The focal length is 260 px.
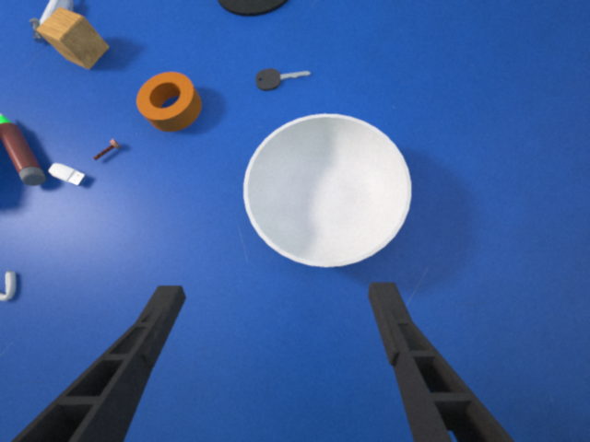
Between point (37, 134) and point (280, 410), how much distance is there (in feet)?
1.202

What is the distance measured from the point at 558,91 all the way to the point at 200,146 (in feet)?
1.139

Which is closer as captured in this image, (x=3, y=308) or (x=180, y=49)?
(x=3, y=308)

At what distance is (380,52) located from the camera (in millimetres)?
276

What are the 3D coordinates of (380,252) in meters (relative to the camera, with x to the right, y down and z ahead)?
(0.071, 0.026, 0.215)

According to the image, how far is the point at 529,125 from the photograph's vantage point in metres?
0.237

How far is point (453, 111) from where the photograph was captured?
0.814 feet

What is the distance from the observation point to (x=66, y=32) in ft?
0.886

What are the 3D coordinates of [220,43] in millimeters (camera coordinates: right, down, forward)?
(-85, -204, 298)

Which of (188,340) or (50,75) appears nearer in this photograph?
(188,340)

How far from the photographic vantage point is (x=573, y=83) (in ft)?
0.809

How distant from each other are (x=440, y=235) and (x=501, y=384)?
11.1 centimetres

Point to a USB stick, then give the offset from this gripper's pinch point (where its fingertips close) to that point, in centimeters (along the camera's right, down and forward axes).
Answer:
(67, 174), offset (-21.4, -7.5, 14.2)

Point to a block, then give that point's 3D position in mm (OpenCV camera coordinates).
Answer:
(73,38), at (-236, -195, 276)

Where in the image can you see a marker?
(20,153)

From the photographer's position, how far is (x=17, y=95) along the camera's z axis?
30.1 cm

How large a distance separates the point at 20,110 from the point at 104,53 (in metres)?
0.112

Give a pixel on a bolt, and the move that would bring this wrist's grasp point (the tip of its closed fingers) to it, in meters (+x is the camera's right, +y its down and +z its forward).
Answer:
(107, 149), offset (-0.180, -0.101, 0.149)

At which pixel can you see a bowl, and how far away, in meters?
[327, 190], 0.231 meters

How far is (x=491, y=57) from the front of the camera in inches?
10.34

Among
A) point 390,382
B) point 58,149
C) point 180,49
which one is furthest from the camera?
point 180,49

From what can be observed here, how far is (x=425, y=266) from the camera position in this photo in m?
0.209

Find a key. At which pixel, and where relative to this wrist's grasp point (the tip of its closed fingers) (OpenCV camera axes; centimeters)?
[275, 78], offset (-1.3, -18.0, 16.2)
